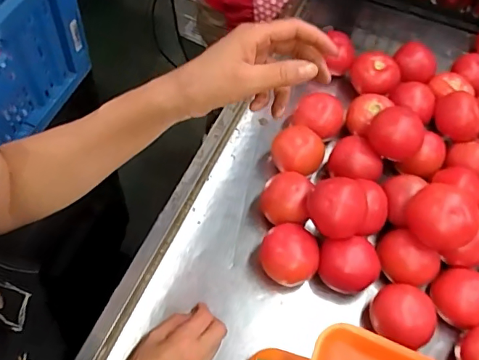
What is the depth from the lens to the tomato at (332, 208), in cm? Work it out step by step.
Edges: (336, 177), (336, 239)
Physical size parallel to the image plane ≈ 7.6 cm
Size in the image = 239 − 177 = 62 px
Focal length ≈ 450 px
Distance from the camera = focal length × physical size ÷ size in the image = 450 × 7.6 ÷ 62 = 55.2 cm
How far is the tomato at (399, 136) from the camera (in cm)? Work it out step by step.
Edges: (365, 133), (425, 133)
Physical size parallel to the image plane ≈ 8.1 cm
Size in the image = 425 − 365 = 60 px
Distance from the camera = focal length × physical size ÷ size in the image = 450 × 8.1 ÷ 60 = 60.8 cm
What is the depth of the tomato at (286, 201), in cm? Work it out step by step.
Edges: (259, 197), (306, 197)
Physical size parallel to the image plane ≈ 6.3 cm
Size in the image = 306 − 259 = 47 px
Distance from the camera = focal length × physical size ÷ size in the image = 450 × 6.3 ÷ 47 = 60.3 cm
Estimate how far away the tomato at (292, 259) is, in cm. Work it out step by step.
Edges: (289, 223), (289, 287)
Physical size parallel to the image plane ≈ 8.1 cm
Size in the image = 287 − 223 = 64 px
Distance from the camera = focal length × physical size ÷ size in the image = 450 × 8.1 ÷ 64 = 57.0 cm
